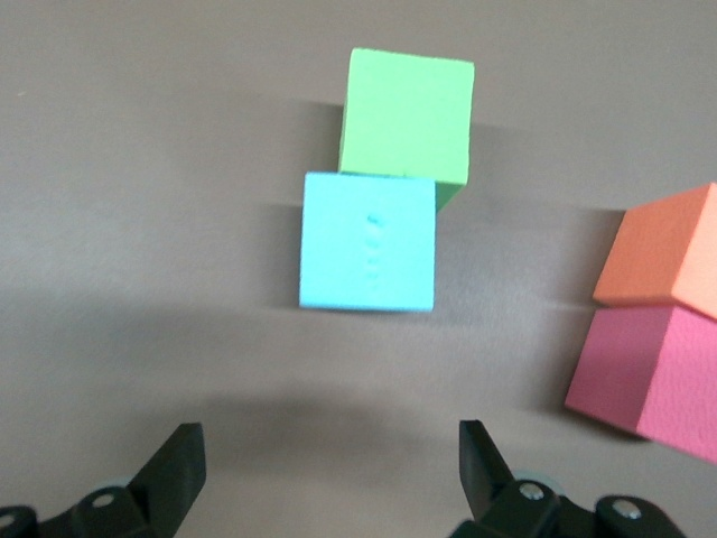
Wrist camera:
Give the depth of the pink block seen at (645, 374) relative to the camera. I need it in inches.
It's 8.0 inches away.
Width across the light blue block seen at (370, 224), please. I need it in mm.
I'd put it at 58 millimeters.
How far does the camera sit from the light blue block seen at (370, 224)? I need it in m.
About 0.192 meters.
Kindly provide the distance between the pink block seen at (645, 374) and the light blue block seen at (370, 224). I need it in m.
My estimate is 0.148 meters.
